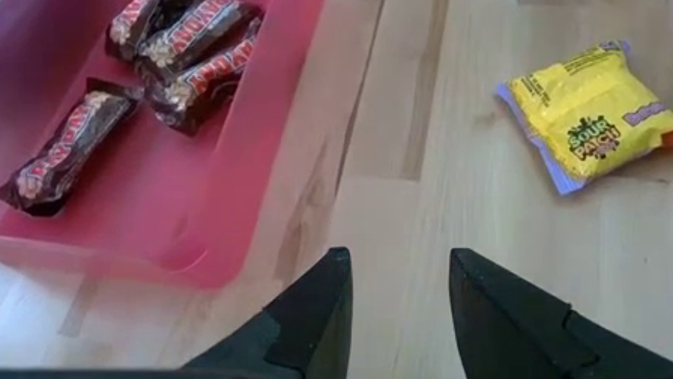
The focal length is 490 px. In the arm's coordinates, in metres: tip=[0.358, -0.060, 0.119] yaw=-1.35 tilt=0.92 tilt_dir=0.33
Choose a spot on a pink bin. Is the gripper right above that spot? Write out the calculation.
Pink bin: at (266, 134)
Where the gripper would land: (420, 378)
Error right in the picture ≈ -0.075 m
Error up in the picture ≈ 0.123 m
Picture right, in the arm's axes = (cos(yaw), sin(yaw)) = (cos(-1.35), sin(-1.35)) = (0.219, -0.976)
Picture up, in the arm's axes = (-sin(yaw), cos(yaw)) = (0.976, 0.219)
Move = error right · picture right + error up · picture up = -0.075 · (0.219, -0.976) + 0.123 · (0.976, 0.219) = (0.104, 0.100) m
Goal = tip + move = (0.358, -0.060) + (0.104, 0.100) = (0.462, 0.040) m
Length of the move = √(0.104² + 0.100²) = 0.144 m
Lined up (within 0.02 m)? 0.144 ≥ 0.02, so no
